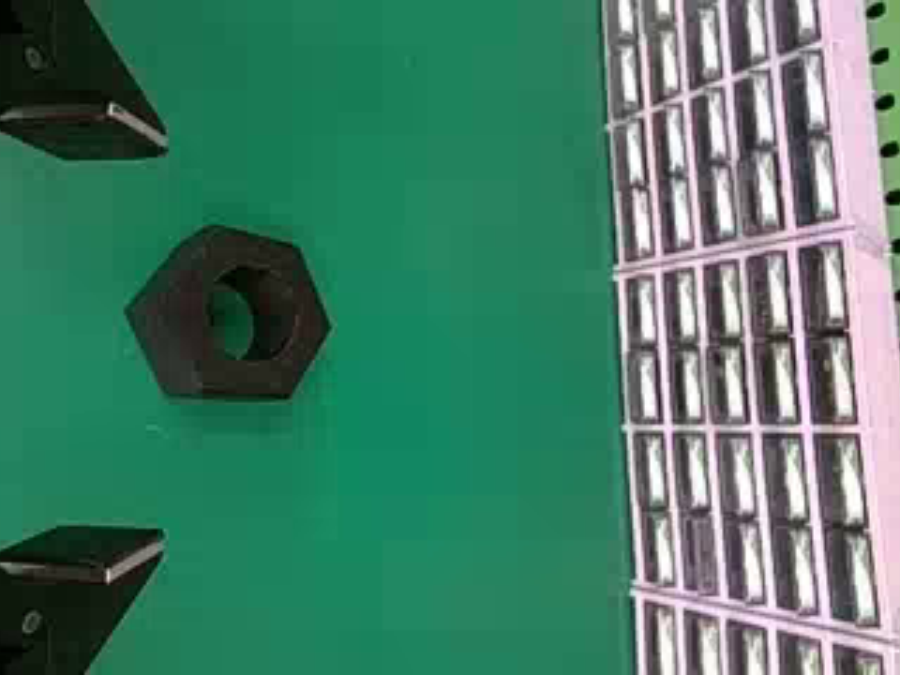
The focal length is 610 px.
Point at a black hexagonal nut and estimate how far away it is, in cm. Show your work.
Pixel: (226, 257)
Endpoints: (189, 236), (269, 397)
Size in the image = sqrt((269 - 189)**2 + (397 - 236)**2) = 180 px
True size ~ 9.1 cm
Distance from the camera = focal length * true size / size in the image = 610 * 9.1 / 180 = 30.8 cm
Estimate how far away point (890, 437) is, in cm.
53.2
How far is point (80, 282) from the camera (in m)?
0.304
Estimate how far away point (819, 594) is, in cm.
50.5
